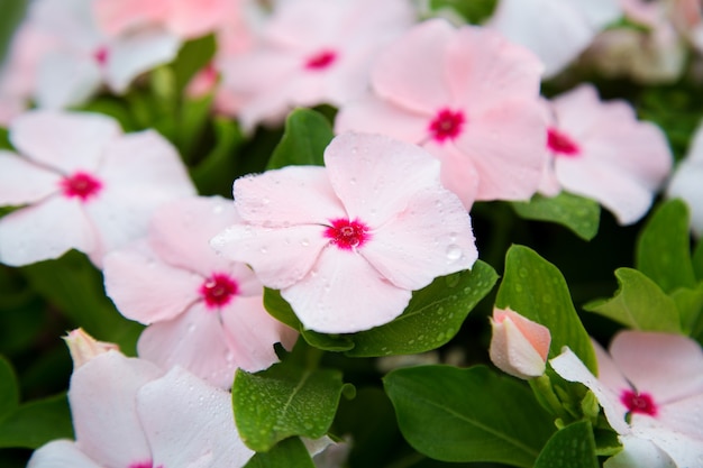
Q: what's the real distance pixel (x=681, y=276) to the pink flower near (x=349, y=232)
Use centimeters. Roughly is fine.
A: 7 cm
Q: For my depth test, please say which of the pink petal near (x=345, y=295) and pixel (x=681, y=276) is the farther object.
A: pixel (x=681, y=276)
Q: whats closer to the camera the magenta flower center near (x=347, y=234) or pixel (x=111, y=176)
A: the magenta flower center near (x=347, y=234)
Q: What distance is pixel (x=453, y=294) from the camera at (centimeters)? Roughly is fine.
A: 23 cm
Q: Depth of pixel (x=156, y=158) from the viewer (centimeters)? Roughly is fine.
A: 27 cm
